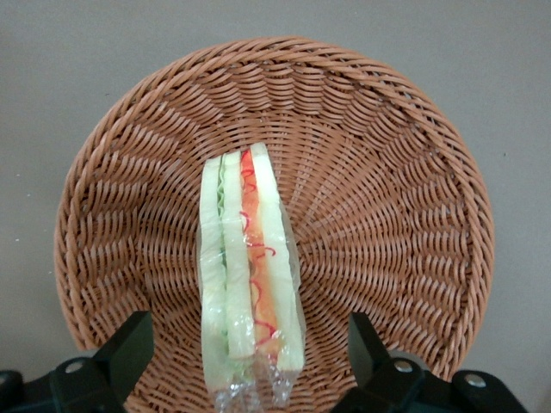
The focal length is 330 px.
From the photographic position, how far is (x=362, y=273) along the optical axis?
26.7 centimetres

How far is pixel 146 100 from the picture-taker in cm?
20.5

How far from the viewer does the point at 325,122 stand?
25.4cm

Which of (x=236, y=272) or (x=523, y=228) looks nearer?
(x=236, y=272)

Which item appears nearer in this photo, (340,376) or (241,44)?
(241,44)

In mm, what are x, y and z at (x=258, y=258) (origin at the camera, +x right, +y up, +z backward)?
(-10, -25, -176)

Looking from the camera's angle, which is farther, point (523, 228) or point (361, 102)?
point (523, 228)

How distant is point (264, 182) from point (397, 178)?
0.116 meters

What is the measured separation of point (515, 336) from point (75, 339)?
13.96 inches

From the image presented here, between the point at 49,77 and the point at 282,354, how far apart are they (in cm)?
26.6

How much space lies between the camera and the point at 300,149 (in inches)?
9.99

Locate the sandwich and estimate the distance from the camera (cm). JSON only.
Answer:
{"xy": [249, 284], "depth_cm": 16.9}

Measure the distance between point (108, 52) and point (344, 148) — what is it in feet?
0.642

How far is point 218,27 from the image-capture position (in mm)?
255

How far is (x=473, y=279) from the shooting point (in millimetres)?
220

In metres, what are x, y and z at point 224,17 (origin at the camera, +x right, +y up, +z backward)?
(-0.041, 0.148, -0.254)

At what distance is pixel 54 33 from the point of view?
252 millimetres

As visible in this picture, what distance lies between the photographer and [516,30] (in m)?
0.260
